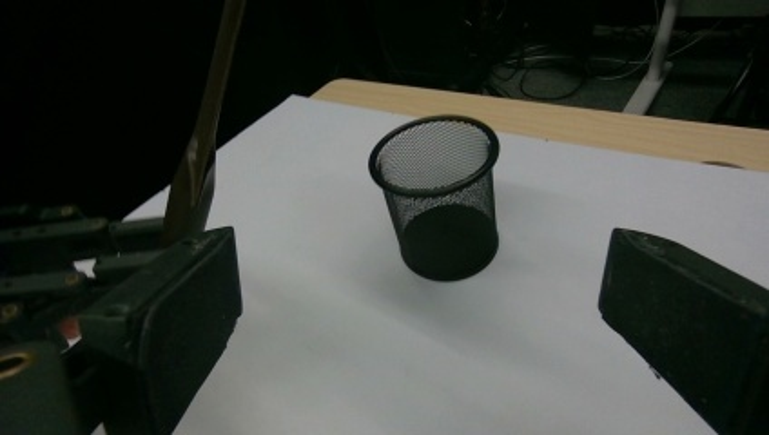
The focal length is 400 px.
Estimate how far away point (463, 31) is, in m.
1.53
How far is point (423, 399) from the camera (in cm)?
25.1
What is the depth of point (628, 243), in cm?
8.0
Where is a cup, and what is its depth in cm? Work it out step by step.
Location: (434, 158)
Endpoints: (433, 116), (433, 278)
Size in pixels = 278 − 116 = 162 px
Real size ≈ 12.5 cm
Depth = focal length × real size ÷ size in pixels = 400 × 12.5 ÷ 162 = 30.9 cm
